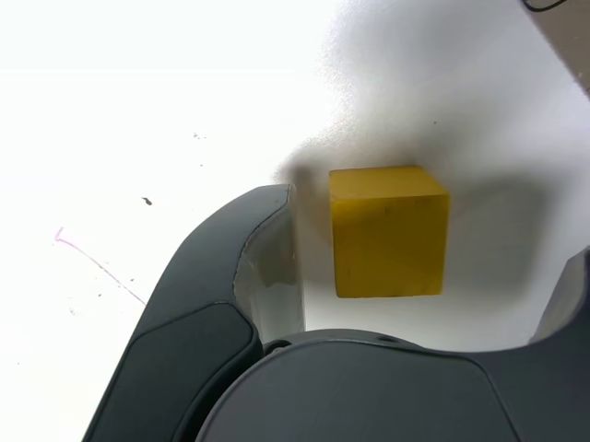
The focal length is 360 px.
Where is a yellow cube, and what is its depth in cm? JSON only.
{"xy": [387, 230], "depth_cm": 11.7}
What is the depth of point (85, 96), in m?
0.152
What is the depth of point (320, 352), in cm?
6.0
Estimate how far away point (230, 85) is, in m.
0.146
